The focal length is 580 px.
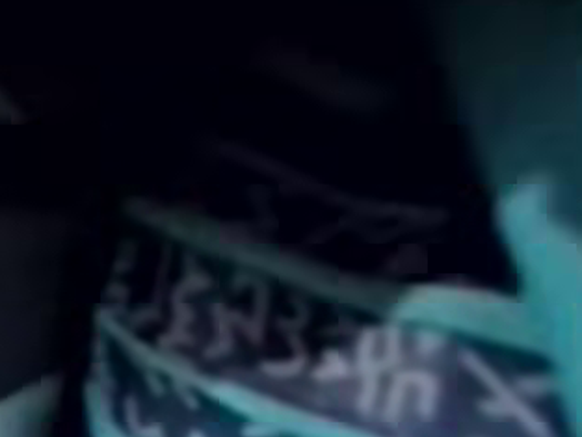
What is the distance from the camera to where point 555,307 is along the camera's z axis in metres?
0.058

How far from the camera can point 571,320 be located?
56mm

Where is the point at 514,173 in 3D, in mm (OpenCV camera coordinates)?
(25, -5, 66)

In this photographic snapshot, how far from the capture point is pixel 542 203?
6.2cm

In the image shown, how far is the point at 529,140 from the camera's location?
0.218 ft

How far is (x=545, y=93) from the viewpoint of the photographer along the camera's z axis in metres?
0.068

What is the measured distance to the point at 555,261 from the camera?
0.059 meters

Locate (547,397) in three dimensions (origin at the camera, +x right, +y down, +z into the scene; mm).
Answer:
(32, 22, 69)

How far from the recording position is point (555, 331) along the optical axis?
0.189 ft

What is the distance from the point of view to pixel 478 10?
2.83 inches

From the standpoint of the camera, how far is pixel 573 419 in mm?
79

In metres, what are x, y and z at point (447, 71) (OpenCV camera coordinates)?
(0.021, -0.019, 0.079)
